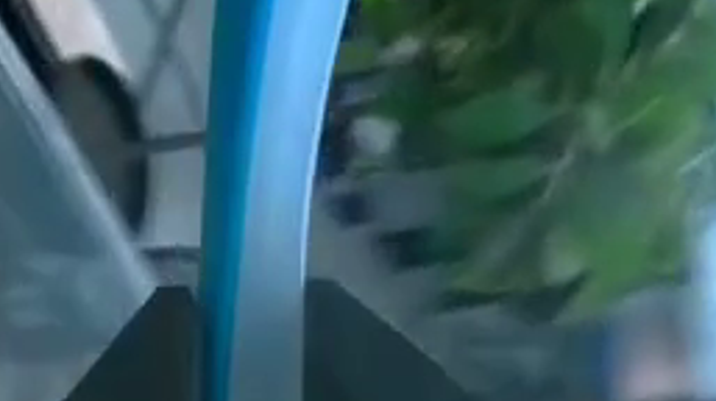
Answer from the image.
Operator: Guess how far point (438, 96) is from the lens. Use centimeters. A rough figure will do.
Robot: Depth: 42 cm.
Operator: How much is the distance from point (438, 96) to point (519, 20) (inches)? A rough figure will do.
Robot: My estimate is 2 in.
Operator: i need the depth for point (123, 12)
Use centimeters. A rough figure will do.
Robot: Roughly 270 cm.
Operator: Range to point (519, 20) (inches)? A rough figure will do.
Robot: Roughly 16 in.
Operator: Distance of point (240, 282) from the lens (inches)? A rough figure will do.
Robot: It's 4 in away.
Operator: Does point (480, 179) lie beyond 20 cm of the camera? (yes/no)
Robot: Yes
